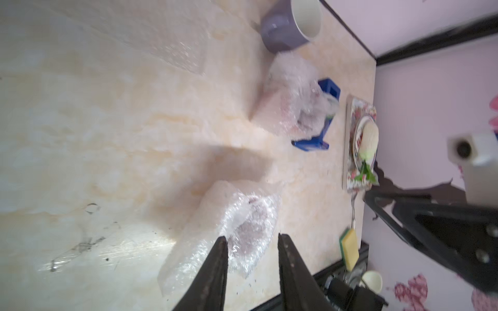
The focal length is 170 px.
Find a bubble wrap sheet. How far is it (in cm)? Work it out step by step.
Location: (293, 109)
Edge pixels: (285, 136), (311, 64)
Apparent size = √((311 − 285)² + (136 − 64)²) = 77 px
Physical size ≈ 12.0 cm
Distance = focal length × physical size ÷ apparent size = 170 × 12.0 ÷ 77 = 26.5 cm
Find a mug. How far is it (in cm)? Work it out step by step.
Location: (291, 23)
Edge pixels: (260, 26), (321, 26)
Apparent size = 321 − 260 = 61 px
Physical size ≈ 11.1 cm
Distance = focal length × physical size ÷ apparent size = 170 × 11.1 ÷ 61 = 30.9 cm
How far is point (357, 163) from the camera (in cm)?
57.8
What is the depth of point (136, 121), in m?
0.230
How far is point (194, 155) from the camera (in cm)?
27.8
